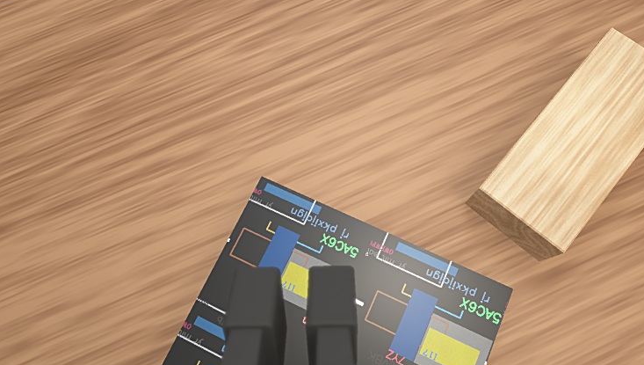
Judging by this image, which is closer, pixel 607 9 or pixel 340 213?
pixel 340 213

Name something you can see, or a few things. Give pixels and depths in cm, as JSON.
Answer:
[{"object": "block", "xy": [579, 146], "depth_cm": 25.1}]

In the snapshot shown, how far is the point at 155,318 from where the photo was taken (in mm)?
270

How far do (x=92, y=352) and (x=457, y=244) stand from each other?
21.7 centimetres

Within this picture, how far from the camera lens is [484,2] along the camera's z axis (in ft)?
1.048

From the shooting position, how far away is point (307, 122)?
30.1cm

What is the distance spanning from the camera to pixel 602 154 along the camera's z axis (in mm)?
249

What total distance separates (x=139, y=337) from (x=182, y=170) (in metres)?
0.101

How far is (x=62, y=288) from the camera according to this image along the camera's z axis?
278 millimetres

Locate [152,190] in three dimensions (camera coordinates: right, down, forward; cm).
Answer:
(-10.5, 0.5, 29.3)

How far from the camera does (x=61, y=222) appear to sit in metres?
0.290

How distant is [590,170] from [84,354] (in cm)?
29.6

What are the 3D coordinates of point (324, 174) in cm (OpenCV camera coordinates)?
(0.2, -0.5, 29.0)

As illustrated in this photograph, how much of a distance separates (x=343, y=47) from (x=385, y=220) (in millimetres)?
121

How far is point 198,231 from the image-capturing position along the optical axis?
0.284 meters

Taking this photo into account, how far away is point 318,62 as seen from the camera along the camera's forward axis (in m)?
0.313
